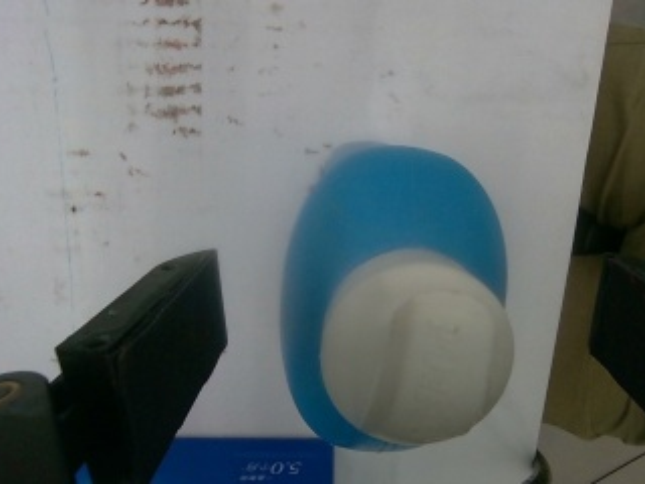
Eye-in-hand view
(1) How far is point [99, 325] away from the white cap near [418, 359]?
Solution: roughly 4.9 centimeters
(2) Estimate the camera's range to the white cap near [418, 359].
Solution: Roughly 6.3 centimeters from the viewpoint.
(3) Estimate the camera's range to point [571, 416].
Solution: Approximately 40.6 centimeters.
(4) which one closer to camera, point [99, 325] or point [519, 77]?
Solution: It looks like point [99, 325] is nearer.
(5) Is point [629, 97] less than 26 centimeters away from where the picture was taken? Return a boolean.
Solution: False
(6) what is distance of point [492, 134] to the camera
Solution: 24.3 centimeters or so.
